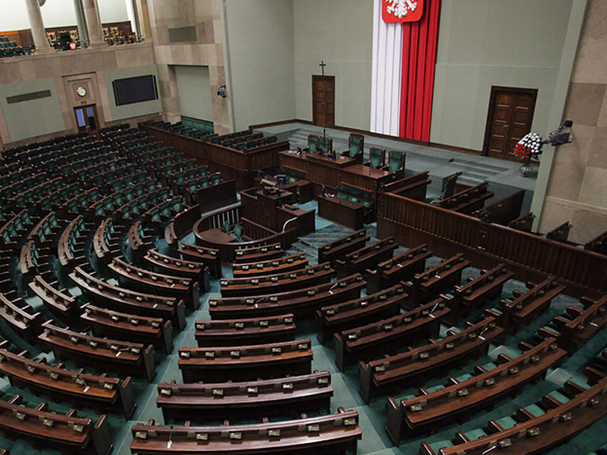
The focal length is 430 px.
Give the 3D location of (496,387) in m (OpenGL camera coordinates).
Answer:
(1.78, -1.51, -4.46)

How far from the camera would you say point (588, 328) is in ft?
17.8

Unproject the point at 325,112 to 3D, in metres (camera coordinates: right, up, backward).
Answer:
(0.71, 4.26, -16.10)

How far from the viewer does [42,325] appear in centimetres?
519

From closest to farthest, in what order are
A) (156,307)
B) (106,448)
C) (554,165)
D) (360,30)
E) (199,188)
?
1. (106,448)
2. (156,307)
3. (554,165)
4. (199,188)
5. (360,30)

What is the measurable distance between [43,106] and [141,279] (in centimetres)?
1234

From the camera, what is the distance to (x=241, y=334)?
16.9 ft

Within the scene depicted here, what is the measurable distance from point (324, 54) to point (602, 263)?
37.8ft

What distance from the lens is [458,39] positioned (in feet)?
39.5

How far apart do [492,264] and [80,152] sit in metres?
12.0

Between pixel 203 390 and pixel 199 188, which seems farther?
pixel 199 188

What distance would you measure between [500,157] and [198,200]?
25.6 ft

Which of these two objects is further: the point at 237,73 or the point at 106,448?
the point at 237,73

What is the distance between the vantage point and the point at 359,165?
34.8ft

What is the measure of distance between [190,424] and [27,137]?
1465cm

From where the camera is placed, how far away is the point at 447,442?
4.37 meters

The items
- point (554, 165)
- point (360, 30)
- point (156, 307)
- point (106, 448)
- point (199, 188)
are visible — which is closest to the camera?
point (106, 448)

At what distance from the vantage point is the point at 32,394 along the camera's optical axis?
15.3 ft

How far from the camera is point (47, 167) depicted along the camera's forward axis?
11976 mm

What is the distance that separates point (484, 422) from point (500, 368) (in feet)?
2.07

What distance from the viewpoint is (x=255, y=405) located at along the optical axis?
422cm

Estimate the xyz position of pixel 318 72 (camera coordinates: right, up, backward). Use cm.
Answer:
(44, 568, -1585)
